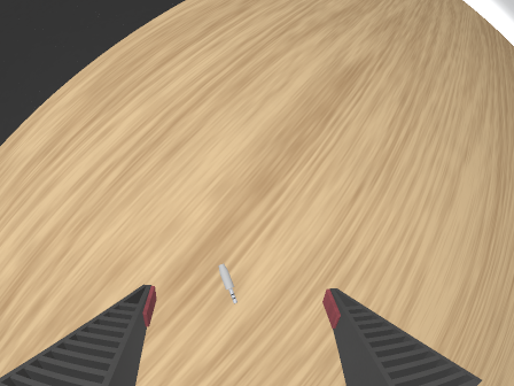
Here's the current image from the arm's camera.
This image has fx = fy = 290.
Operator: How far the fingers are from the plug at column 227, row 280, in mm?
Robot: around 138 mm
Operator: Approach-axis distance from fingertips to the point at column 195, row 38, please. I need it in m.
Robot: around 0.323 m
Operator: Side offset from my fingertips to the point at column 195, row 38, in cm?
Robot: left 4.7 cm
